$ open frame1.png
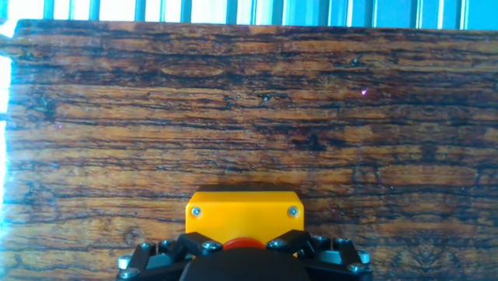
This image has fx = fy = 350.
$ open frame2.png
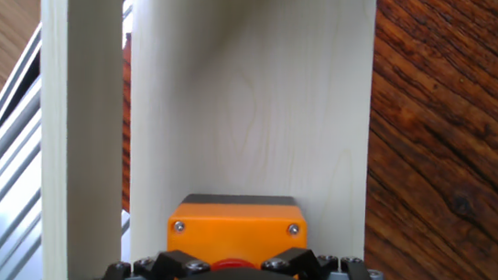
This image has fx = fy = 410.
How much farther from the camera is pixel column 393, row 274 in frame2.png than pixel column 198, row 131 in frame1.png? 252mm
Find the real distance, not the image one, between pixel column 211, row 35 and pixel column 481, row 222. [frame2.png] 457mm
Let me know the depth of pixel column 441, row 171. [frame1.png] 308mm
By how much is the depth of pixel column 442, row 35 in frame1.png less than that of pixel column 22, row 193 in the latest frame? 264mm
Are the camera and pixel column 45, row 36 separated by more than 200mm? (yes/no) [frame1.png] yes
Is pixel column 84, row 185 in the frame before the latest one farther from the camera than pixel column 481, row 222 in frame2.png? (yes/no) no
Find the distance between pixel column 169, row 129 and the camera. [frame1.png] 308mm
